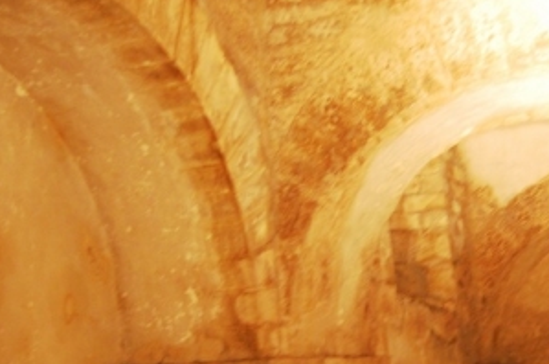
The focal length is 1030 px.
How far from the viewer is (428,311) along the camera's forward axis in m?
5.60

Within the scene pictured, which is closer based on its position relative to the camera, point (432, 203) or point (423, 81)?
point (423, 81)

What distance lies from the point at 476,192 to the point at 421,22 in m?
3.05

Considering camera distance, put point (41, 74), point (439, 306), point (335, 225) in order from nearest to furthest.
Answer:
point (41, 74)
point (335, 225)
point (439, 306)

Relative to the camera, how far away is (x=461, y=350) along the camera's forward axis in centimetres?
619

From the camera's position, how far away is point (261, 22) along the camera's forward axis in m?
4.00

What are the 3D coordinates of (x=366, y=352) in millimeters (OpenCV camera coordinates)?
(400, 739, 4419)

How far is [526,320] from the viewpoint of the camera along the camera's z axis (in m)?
7.21

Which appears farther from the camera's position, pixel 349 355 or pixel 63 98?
pixel 349 355

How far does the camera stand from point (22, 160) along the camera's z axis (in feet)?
11.0

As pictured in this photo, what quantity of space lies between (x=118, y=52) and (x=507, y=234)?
4119 millimetres

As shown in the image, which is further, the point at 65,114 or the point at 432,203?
the point at 432,203

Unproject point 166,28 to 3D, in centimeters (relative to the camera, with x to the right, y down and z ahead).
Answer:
(-33, -47, 328)

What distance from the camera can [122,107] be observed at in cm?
344

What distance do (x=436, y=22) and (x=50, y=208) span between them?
1.53 m

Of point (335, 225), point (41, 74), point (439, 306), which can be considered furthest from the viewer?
point (439, 306)

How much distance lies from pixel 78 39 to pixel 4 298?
31.9 inches

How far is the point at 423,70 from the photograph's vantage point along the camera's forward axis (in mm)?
3807

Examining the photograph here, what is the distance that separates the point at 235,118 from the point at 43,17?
0.84m

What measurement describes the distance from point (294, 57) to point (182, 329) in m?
1.11

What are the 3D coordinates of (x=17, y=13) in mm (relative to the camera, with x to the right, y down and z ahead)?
(-727, -473, 3034)

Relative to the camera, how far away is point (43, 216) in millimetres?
3429

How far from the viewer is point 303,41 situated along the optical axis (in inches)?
156
